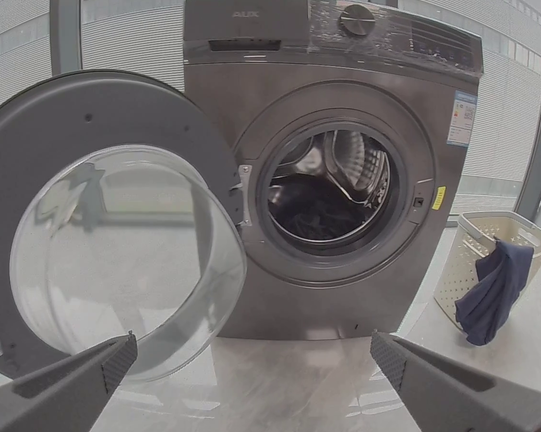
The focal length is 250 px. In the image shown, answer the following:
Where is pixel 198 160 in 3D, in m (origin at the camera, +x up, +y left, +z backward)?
(0.079, 0.101, -0.339)

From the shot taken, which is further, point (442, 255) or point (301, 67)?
point (442, 255)

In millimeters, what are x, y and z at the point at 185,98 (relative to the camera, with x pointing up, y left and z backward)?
(152, 108, -291)

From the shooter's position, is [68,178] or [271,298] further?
[271,298]

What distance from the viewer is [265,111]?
0.422m

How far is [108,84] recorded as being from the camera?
0.201 metres

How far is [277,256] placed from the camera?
1.847 ft

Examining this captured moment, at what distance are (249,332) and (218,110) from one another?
0.588 meters

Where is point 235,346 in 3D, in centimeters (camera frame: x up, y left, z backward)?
(-38.6, 9.7, -68.2)

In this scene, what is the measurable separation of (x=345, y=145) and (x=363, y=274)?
370 millimetres

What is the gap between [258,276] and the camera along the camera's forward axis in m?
0.578

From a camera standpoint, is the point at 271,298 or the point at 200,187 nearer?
the point at 200,187

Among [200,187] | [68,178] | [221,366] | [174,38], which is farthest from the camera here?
[174,38]

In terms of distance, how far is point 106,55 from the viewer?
92.5cm

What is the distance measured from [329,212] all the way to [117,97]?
1.935 feet

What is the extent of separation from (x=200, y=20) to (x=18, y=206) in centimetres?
37.9

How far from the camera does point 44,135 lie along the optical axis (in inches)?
6.56

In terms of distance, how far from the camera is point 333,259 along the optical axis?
1.877ft

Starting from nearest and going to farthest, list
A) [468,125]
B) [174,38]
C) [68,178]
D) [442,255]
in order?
[68,178] → [468,125] → [174,38] → [442,255]

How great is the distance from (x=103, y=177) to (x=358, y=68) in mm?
423

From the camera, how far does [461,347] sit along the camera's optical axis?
659 millimetres

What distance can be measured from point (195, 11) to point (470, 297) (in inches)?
38.95

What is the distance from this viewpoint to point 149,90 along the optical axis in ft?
0.796
